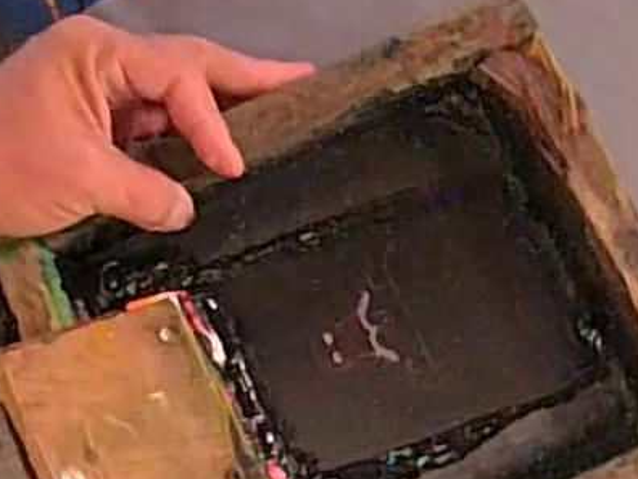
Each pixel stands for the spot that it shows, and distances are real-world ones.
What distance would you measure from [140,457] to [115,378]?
3.4cm

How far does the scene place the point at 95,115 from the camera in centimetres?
40.3

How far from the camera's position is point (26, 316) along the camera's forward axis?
0.43m

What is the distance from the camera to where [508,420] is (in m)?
0.46

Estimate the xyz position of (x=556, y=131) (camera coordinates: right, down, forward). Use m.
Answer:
(0.104, -0.048, 0.437)

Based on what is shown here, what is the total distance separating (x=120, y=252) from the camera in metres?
0.45

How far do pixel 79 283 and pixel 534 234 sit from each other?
0.21 metres

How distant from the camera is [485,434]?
46.0cm

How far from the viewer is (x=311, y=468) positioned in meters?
0.45

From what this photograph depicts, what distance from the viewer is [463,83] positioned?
445mm

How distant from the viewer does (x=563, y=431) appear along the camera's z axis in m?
0.46

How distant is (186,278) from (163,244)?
0.064 ft

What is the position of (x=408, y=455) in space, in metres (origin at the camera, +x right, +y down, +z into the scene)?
(0.040, 0.099, 0.458)

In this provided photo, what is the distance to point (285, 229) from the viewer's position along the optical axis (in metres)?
0.46

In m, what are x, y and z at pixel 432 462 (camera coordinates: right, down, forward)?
(0.051, 0.102, 0.457)
